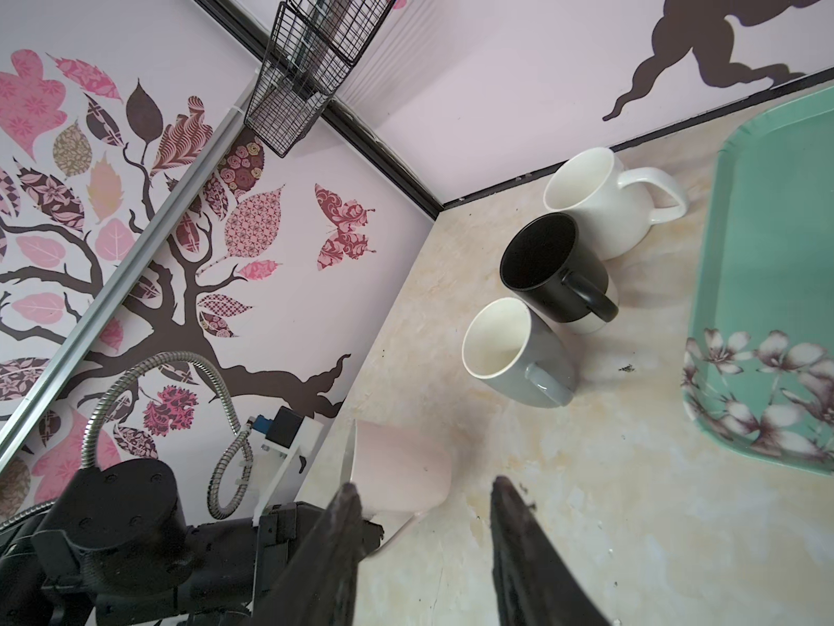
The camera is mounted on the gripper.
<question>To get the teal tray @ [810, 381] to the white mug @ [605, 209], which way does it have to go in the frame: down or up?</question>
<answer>up</answer>
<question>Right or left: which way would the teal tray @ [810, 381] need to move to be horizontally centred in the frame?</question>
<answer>left</answer>
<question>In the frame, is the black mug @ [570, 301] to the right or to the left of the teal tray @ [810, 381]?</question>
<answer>left</answer>
